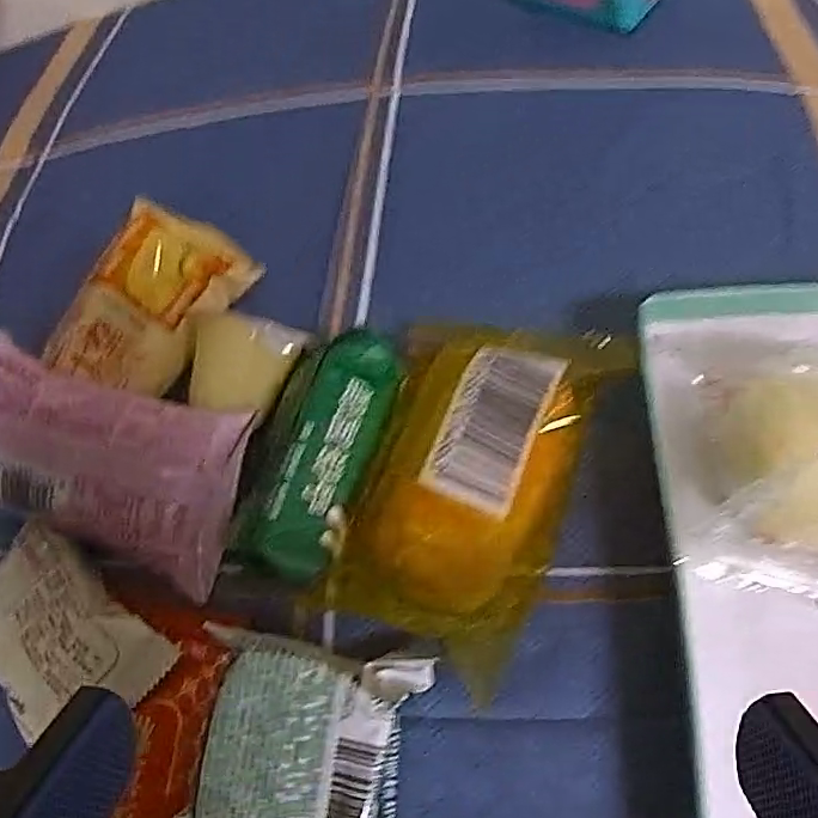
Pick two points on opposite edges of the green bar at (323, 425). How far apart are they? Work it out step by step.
Physical size ~ 7.8 cm
Opposite edges: (262, 575), (364, 328)
Size in the image = sqrt((364 - 262)**2 + (575 - 328)**2) = 267 px
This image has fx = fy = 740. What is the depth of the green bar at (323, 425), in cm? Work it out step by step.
Distance = focal length * physical size / size in the image = 740 * 7.8 / 267 = 21.6 cm
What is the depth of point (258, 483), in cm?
21.3
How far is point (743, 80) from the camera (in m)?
0.29
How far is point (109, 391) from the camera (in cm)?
21.8
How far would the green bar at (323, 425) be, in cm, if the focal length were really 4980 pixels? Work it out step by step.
Distance = focal length * physical size / size in the image = 4980 * 7.8 / 267 = 145.5 cm
